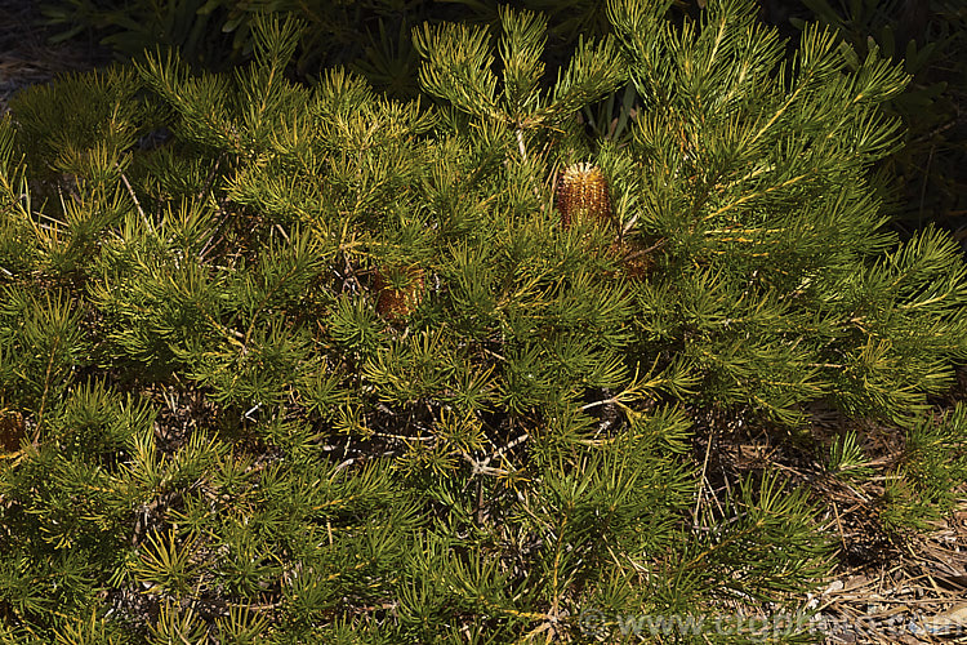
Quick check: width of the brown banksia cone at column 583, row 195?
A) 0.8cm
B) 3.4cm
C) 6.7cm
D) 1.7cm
C

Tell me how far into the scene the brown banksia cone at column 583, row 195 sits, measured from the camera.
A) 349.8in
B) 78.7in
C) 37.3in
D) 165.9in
B

